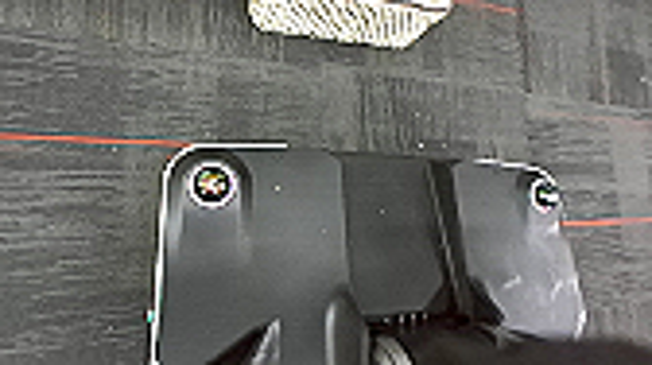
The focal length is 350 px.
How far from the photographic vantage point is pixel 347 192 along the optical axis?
1.755 feet

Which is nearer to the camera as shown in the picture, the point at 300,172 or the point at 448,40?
the point at 300,172

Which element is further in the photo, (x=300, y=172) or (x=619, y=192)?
(x=619, y=192)

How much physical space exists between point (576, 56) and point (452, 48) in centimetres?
50.0

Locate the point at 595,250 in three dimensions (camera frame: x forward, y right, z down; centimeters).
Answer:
(104.3, 82.9, 17.6)

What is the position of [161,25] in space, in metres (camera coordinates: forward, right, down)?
(0.675, -0.312, -0.326)

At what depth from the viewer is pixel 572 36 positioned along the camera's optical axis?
1113 mm

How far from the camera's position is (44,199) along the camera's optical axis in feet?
1.90

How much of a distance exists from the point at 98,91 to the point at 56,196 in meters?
0.20

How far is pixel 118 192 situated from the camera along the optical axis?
2.031 ft

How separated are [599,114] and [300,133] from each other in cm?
101.7

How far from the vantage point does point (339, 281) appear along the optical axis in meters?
0.45

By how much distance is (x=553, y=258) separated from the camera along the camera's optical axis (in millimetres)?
587

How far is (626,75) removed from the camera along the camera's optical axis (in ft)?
3.90

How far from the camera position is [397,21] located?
73.9cm

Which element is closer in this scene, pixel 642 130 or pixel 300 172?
pixel 300 172

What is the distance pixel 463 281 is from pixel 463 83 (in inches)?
24.23

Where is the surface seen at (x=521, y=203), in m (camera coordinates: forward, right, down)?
(0.590, 0.342, 0.020)

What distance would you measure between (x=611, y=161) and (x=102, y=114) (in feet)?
4.64

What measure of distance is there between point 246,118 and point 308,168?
0.30m

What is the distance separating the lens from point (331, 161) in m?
0.49
